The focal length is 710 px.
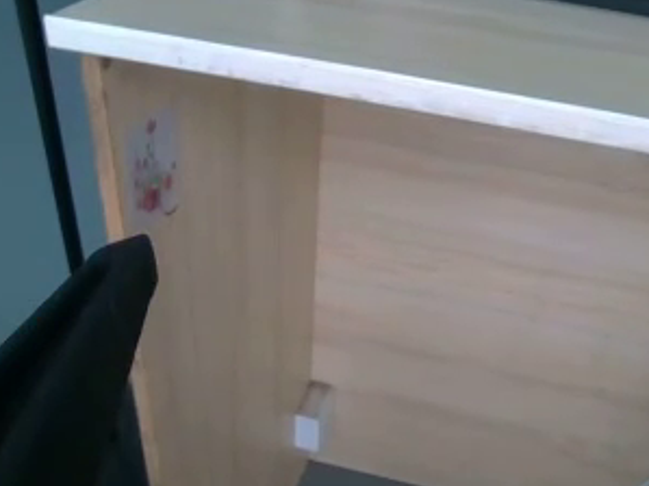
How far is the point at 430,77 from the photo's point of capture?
373 mm

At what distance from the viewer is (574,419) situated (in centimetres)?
102.7

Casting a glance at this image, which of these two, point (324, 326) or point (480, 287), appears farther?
point (324, 326)

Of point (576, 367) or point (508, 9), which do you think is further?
point (576, 367)

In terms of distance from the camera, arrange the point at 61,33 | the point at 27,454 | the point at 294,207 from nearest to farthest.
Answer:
the point at 27,454
the point at 61,33
the point at 294,207

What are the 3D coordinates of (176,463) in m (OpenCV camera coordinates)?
(-0.152, 0.224, 0.709)

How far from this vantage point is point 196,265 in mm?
645

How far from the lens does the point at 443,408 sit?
108.8cm

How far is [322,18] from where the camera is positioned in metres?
0.445

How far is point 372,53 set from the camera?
399 mm

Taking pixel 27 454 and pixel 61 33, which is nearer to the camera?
pixel 27 454

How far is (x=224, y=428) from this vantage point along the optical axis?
2.671 ft

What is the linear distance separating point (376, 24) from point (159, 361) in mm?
353

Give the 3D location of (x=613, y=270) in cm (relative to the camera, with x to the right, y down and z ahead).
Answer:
(36.7, 3.6, 88.4)

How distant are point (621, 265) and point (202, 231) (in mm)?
544

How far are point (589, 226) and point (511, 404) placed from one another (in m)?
0.327

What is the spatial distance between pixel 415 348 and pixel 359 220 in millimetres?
225

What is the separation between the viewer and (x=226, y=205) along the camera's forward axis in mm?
674

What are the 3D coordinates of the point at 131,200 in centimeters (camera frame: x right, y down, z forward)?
(-14.1, -2.9, 52.0)

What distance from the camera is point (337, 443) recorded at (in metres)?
1.199

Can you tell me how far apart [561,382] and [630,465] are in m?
0.194

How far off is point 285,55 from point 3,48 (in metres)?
2.328

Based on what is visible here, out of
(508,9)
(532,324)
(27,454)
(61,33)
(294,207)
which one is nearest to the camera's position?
(27,454)
